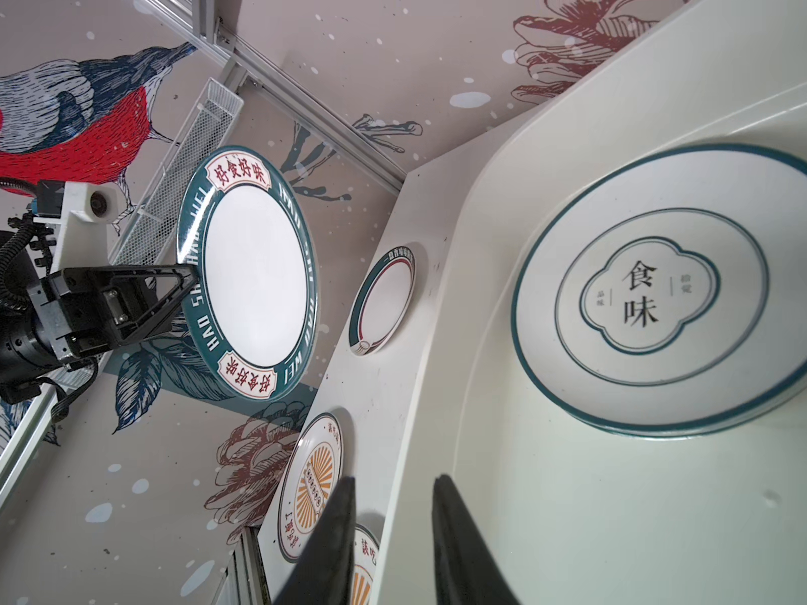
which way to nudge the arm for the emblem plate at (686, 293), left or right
I'd say right.
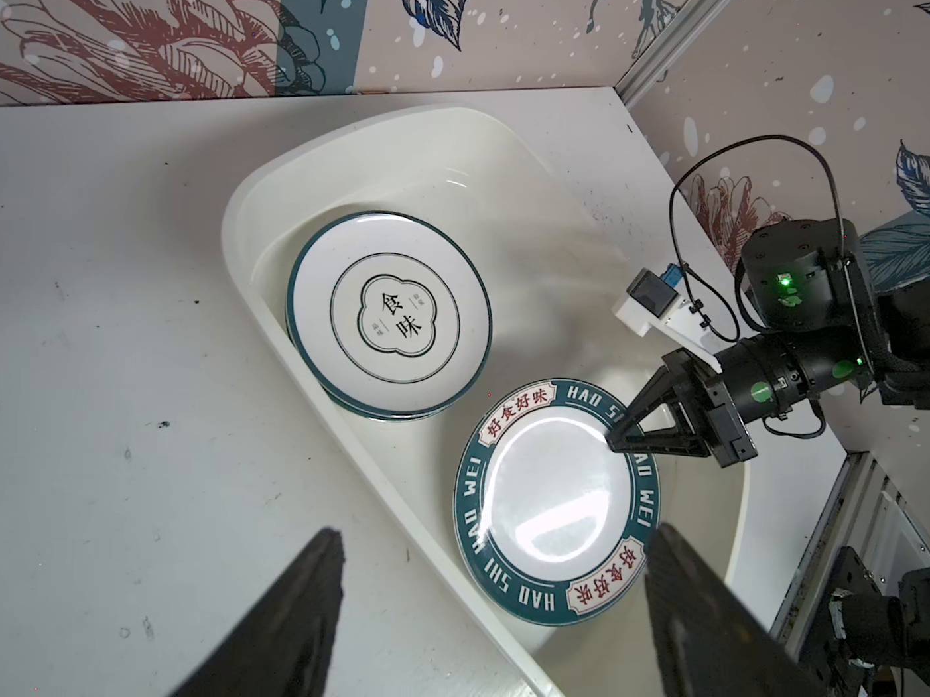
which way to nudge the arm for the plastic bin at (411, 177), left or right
I'd say left.
